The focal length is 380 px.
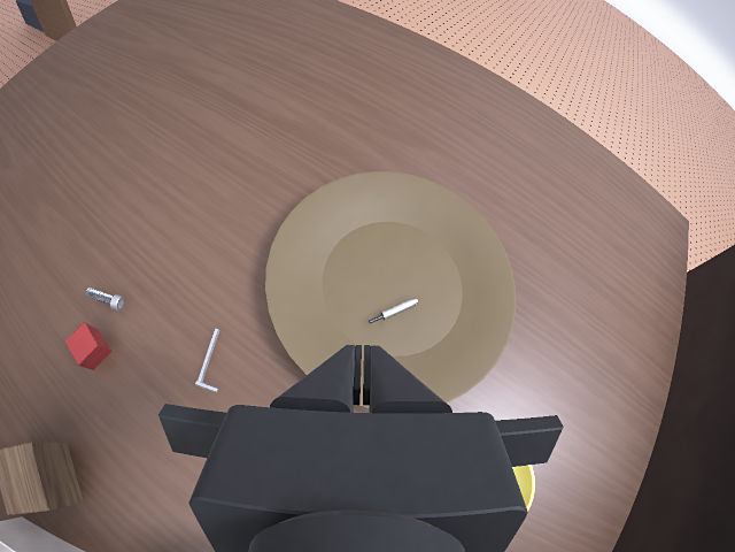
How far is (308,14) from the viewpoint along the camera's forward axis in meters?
0.54

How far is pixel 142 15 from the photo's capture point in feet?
1.66

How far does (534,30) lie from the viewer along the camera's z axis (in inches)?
72.60

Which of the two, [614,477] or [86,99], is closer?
[614,477]

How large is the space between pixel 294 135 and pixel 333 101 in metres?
0.08

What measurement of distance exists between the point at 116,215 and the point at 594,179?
2.077 ft

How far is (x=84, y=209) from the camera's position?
34.9 centimetres

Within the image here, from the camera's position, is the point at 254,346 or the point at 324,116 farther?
the point at 324,116

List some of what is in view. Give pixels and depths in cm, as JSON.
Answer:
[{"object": "hex key", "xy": [206, 363], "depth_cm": 30.8}, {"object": "plate", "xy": [386, 265], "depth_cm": 36.9}, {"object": "bolt", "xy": [107, 298], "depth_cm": 30.6}, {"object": "plug", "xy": [395, 309], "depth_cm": 34.4}, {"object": "block", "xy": [38, 477], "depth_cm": 19.3}, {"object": "cube", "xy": [87, 346], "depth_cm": 27.1}]

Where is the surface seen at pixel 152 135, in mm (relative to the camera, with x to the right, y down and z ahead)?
(-272, -178, 398)

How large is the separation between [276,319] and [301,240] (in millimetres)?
82

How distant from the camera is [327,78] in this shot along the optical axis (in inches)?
18.50

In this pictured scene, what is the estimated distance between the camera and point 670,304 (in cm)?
41.5

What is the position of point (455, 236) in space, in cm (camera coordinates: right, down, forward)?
(9.3, -4.2, 38.7)

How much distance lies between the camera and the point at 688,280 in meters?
0.56

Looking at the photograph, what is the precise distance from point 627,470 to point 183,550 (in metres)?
0.47

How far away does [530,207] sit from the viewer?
432mm
